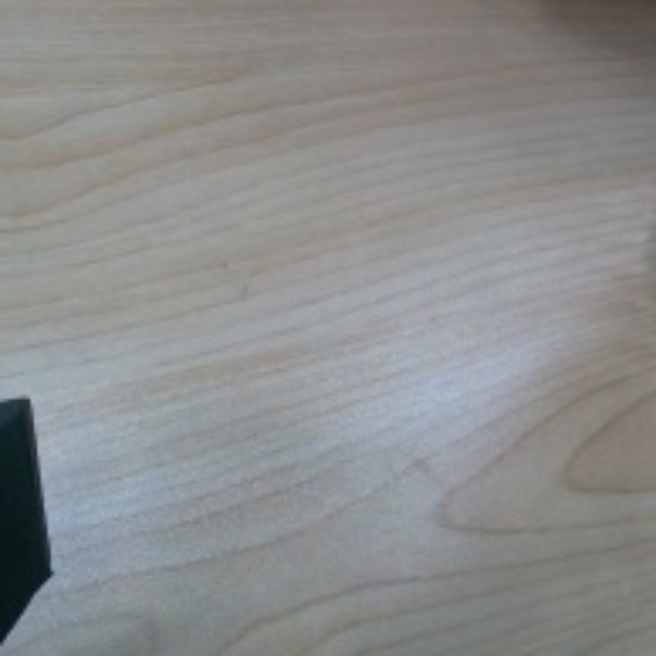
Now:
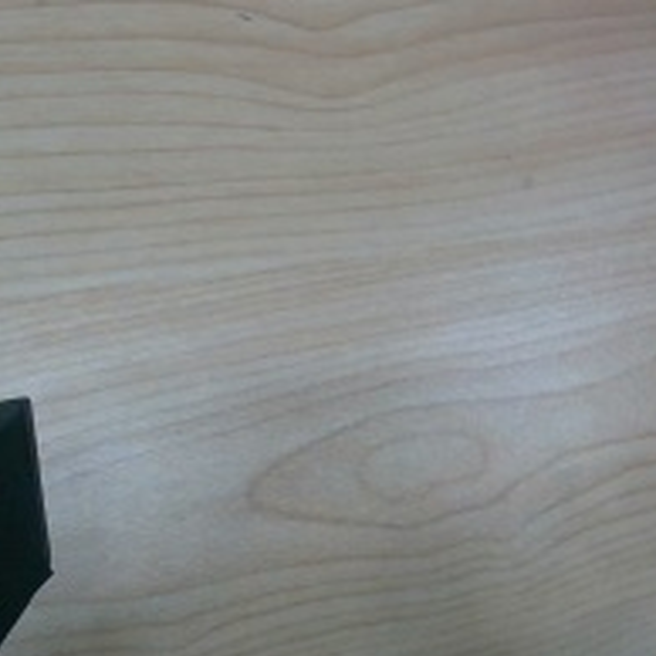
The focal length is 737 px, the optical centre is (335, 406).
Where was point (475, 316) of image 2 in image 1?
[163, 462]
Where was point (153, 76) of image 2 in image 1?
out of view
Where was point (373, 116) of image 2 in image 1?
[67, 232]
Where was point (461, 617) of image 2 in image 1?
out of view
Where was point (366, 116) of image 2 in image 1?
[59, 233]
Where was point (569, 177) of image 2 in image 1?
[296, 281]
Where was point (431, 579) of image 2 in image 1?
out of view
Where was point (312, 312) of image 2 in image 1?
out of view
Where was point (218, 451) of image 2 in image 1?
out of view
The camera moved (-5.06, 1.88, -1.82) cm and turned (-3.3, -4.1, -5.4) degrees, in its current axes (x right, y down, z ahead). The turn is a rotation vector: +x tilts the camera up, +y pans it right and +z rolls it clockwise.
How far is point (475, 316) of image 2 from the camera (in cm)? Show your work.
In image 1: (163, 462)
Lens distortion: small
Without the rotation = (163, 462) rotated by (3.3, 4.1, 5.4) degrees = (216, 405)
Parallax in x = 216 - 475 = -259 px
Pixels from centre = 216 - 335 = -119 px
Depth = (focal length · move right - pixels from centre · move ahead) / parallax = (737 · (-5.06) - (-119) · (-1.82)) / (-259) = (-3729.22 - 216.58) / (-259) = -3945.8 / (-259) = 15.2 cm
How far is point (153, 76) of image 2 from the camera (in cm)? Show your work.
In image 1: out of view, so can't triangulate
Depth by eye ≈ 17.0 cm
